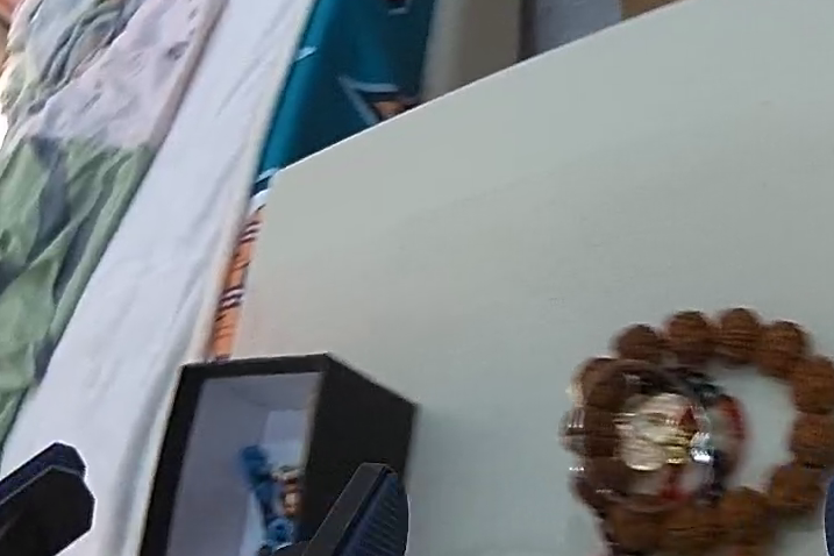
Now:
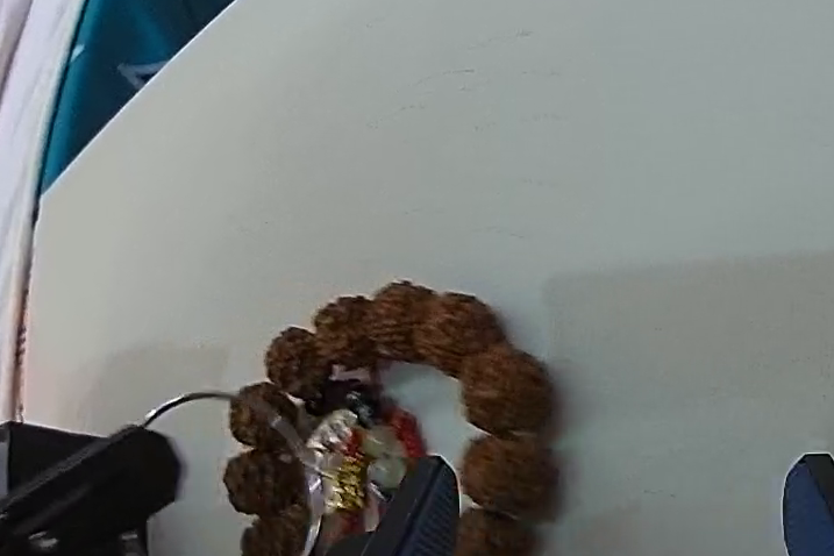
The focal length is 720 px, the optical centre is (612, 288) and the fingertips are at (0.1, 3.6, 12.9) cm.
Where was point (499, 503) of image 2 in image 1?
[815, 457]
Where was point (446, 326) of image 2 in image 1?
[783, 338]
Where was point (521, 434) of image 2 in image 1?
[831, 414]
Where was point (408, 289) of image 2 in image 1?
[746, 312]
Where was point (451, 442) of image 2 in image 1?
[773, 421]
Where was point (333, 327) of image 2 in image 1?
[691, 327]
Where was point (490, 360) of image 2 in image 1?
[816, 363]
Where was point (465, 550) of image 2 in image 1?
[784, 492]
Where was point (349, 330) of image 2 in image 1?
[703, 332]
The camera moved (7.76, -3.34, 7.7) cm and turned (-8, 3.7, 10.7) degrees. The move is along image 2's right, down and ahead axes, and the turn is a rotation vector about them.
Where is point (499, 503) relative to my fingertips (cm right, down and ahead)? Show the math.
In image 1: (815, 457)
Lens distortion: small
Without the rotation = (815, 457) rotated by (8, -3.7, -10.7) degrees = (780, 318)
Parallax in x = 780 − 499 = 281 px
Pixels from centre = 780 − 612 = 168 px
Depth = (focal length × move right − pixels from centre × move ahead) ÷ parallax = (720 × 7.76 − 168 × 7.7) ÷ 281 = (5587.2 − 1293.6) ÷ 281 = 4293.6 ÷ 281 = 15.3 cm
Right of the camera ≈ -2.5 cm
Down from the camera ≈ 4.7 cm
From the fingertips = (right, down, depth) − fingertips = (-2.5, 4.7, 15.3) − (0.1, 3.6, 12.9) = (-2.6, 1.1, 2.4) cm
Between the fingers? no
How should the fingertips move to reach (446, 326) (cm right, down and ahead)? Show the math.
In image 1: (783, 338)
Lens distortion: small
Without the rotation = (783, 338) rotated by (8, -3.7, -10.7) degrees = (732, 210)
Parallax in x = 732 − 446 = 286 px
Pixels from centre = 732 − 612 = 120 px
Depth = (focal length × move right − pixels from centre × move ahead) ÷ parallax = (720 × 7.76 − 120 × 7.7) ÷ 286 = (5587.2 − 924) ÷ 286 = 4663.2 ÷ 286 = 16.3 cm
Right of the camera = (x − centre x) × depth ÷ focal length = (446 − 612) × 16.3 ÷ 720 = -3.8 cm
Down from the camera = (y − centre y) × depth ÷ focal length = (326 − 288) × 16.3 ÷ 720 = 0.9 cm
From the fingertips = (right, down, depth) − fingertips = (-3.8, 0.9, 16.3) − (0.1, 3.6, 12.9) = (-3.9, -2.7, 3.4) cm
Between the fingers? no
